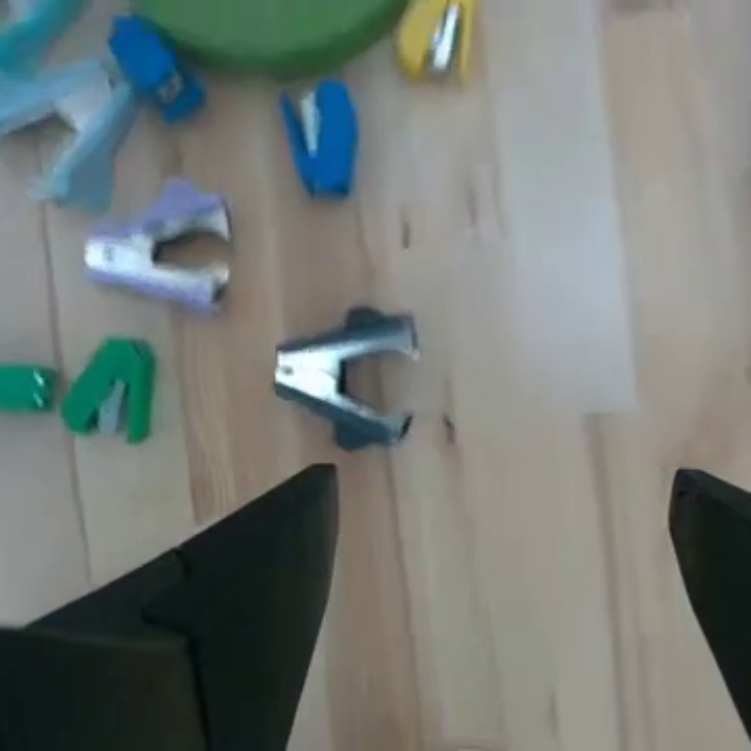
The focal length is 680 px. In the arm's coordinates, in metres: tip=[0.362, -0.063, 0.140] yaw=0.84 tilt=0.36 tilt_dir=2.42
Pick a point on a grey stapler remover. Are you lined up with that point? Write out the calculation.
Grey stapler remover: pixel (316, 370)
Spot straight below the gripper: (474, 430)
Error right in the image ≈ -0.058 m
Error up in the image ≈ 0.023 m
Image right, in the arm's axes = (cos(yaw), sin(yaw)) = (cos(0.84), sin(0.84)) = (0.667, 0.745)
Image up, in the arm's axes = (-sin(yaw), cos(yaw)) = (-0.745, 0.667)
Move = error right × image right + error up × image up = -0.058 × (0.667, 0.745) + 0.023 × (-0.745, 0.667) = (-0.056, -0.028) m
Goal = tip + move = (0.362, -0.063) + (-0.056, -0.028) = (0.306, -0.091) m
Length of the move = √((-0.056)² + (-0.028)²) = 0.063 m
Lined up (within 0.02 m)? 0.063 ≥ 0.02, so no
